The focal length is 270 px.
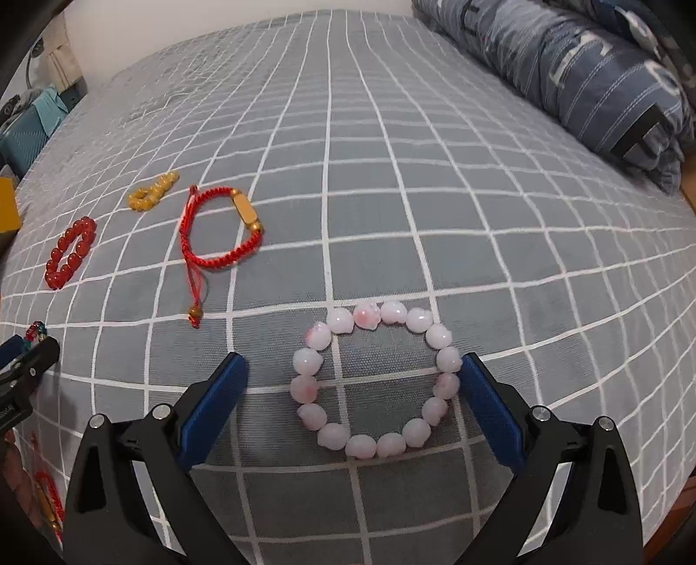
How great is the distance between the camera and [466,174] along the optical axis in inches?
6.98

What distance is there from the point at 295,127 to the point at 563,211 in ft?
0.798

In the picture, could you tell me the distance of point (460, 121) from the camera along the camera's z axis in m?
0.233

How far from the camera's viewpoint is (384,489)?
0.280 ft

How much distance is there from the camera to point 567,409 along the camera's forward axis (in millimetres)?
97

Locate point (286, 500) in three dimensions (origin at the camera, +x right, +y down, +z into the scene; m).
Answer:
(-0.028, 0.090, 0.081)

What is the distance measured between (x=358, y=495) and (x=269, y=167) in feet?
0.671

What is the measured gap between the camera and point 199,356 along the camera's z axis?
0.351 ft

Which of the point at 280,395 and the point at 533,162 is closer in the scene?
the point at 280,395

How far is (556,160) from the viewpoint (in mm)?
207

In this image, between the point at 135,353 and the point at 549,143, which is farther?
the point at 549,143

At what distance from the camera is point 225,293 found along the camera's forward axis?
0.123m

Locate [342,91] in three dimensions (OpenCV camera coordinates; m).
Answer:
(-0.016, -0.240, 0.274)

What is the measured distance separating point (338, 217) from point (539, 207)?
0.151 meters

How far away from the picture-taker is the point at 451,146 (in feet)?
0.658

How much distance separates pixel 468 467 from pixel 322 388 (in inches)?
2.93

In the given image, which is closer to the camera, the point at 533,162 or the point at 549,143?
the point at 533,162

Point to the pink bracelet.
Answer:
(376, 383)
